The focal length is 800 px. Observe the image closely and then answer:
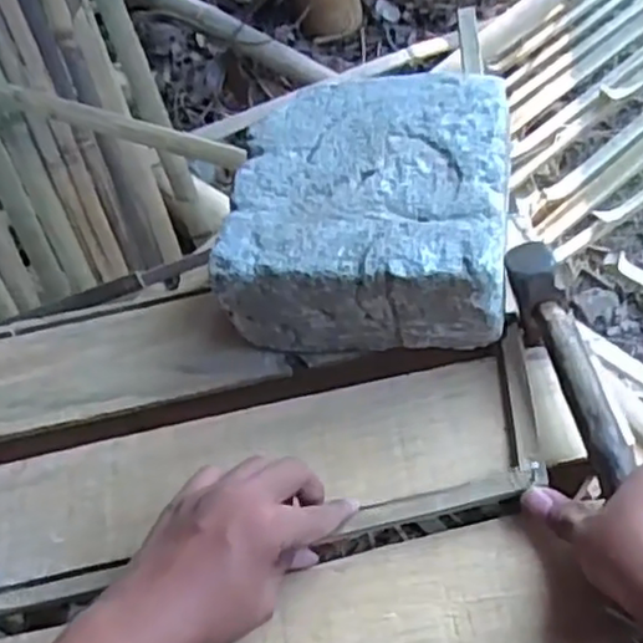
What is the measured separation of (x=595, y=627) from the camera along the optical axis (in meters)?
0.447

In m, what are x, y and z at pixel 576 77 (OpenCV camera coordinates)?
(0.326, -0.311, 1.034)

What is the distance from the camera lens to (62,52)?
0.888m

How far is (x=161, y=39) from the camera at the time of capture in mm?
1264

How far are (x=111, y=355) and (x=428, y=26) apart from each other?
840 mm

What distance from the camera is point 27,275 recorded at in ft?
3.236

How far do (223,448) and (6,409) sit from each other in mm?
176

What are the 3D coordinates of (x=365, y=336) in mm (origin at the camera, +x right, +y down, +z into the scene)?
(31, 11, 565)

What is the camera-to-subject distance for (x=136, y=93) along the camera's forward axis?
0.927 meters

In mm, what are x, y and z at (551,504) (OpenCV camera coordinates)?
(142, 112, 482)

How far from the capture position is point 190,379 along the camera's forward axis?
0.597 metres

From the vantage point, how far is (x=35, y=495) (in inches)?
21.83

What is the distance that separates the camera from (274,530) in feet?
1.452

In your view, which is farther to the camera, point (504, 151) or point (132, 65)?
point (132, 65)

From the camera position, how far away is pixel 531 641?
459mm

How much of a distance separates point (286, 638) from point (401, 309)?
22.4cm

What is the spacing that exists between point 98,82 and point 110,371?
42.9 centimetres

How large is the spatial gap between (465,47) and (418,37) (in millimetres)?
502

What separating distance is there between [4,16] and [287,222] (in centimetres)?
50.2

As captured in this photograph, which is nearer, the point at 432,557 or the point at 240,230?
the point at 432,557

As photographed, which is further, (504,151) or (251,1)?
(251,1)

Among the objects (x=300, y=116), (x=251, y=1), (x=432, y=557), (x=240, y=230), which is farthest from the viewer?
(x=251, y=1)

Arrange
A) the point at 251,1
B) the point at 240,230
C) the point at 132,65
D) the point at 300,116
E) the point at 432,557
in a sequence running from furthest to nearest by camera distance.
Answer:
1. the point at 251,1
2. the point at 132,65
3. the point at 300,116
4. the point at 240,230
5. the point at 432,557
